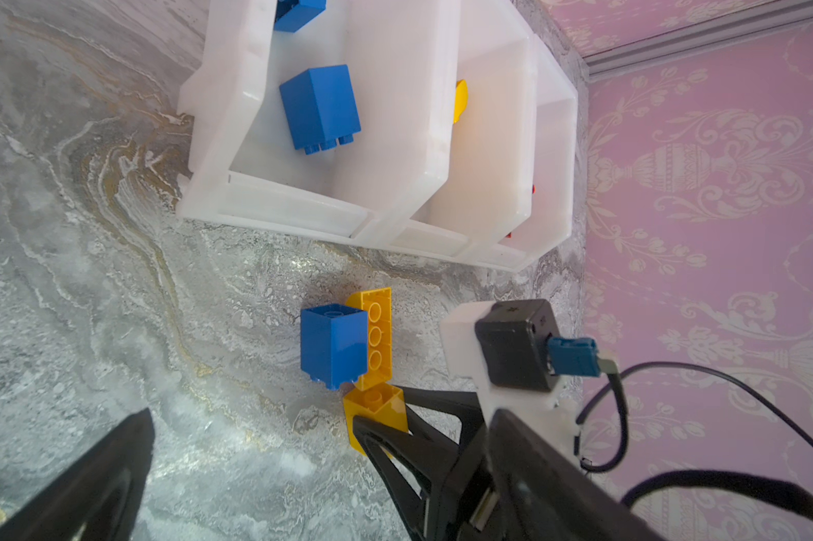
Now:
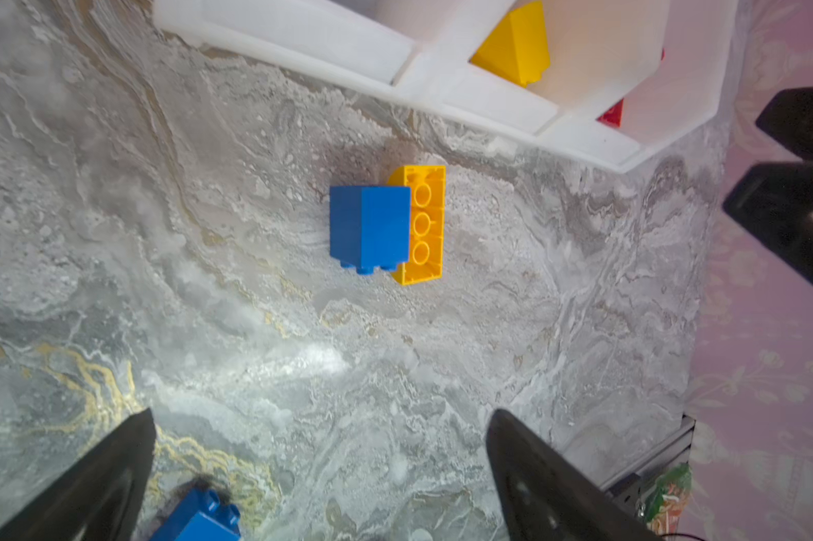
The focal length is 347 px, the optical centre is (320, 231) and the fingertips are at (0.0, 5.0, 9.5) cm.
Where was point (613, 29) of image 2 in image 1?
[500, 186]
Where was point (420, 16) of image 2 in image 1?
[373, 191]
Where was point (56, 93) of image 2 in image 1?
[80, 265]
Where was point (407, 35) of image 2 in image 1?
[364, 207]
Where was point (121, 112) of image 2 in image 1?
[134, 273]
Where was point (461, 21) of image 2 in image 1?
[403, 199]
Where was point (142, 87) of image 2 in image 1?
[153, 250]
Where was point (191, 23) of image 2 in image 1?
[209, 216]
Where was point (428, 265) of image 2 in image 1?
[381, 369]
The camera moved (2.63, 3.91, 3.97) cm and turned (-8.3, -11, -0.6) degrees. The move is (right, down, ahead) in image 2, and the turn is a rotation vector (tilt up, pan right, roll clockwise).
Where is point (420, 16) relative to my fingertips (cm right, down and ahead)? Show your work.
In image 1: (373, 191)
Lens distortion: small, but non-square pixels can throw off triangulation
Estimated depth ≈ 16.0 cm
Right of the camera ≈ 4.6 cm
Down from the camera ≈ -9.3 cm
Offset = (right, down, depth) − fingertips = (4.6, -9.3, 16.0) − (0.0, 5.0, 9.5) = (4.6, -14.3, 6.5) cm
Would closing now pinch that exact spot? no
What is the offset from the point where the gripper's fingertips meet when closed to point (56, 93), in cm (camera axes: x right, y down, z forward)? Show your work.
In image 1: (80, 265)
Lens distortion: small, but non-square pixels can throw off triangulation
Estimated depth ≈ 13.4 cm
Right of the camera ≈ -10.2 cm
Down from the camera ≈ -5.0 cm
Offset = (right, down, depth) − fingertips = (-10.2, -5.0, 13.4) − (0.0, 5.0, 9.5) = (-10.2, -10.0, 3.9) cm
Would closing now pinch that exact spot? no
